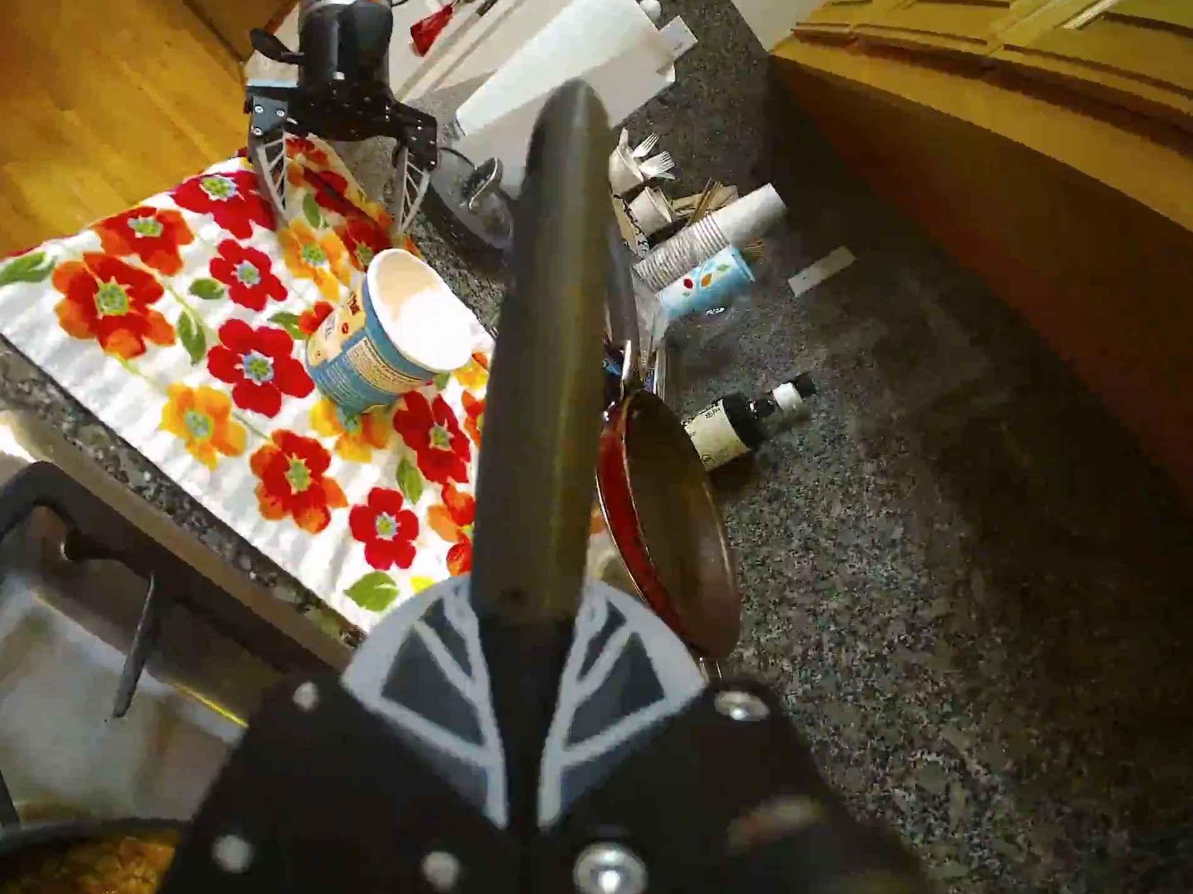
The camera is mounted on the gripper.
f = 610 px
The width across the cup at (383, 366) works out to eight centimetres.
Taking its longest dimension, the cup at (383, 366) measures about eleven centimetres.
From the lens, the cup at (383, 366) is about thirty-eight centimetres away.
